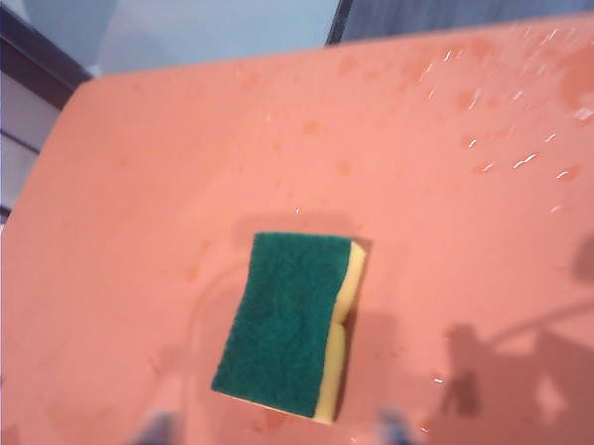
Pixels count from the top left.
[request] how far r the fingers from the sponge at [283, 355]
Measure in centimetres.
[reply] Approximately 16.4 cm.
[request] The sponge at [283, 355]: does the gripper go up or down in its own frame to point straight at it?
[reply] Down.
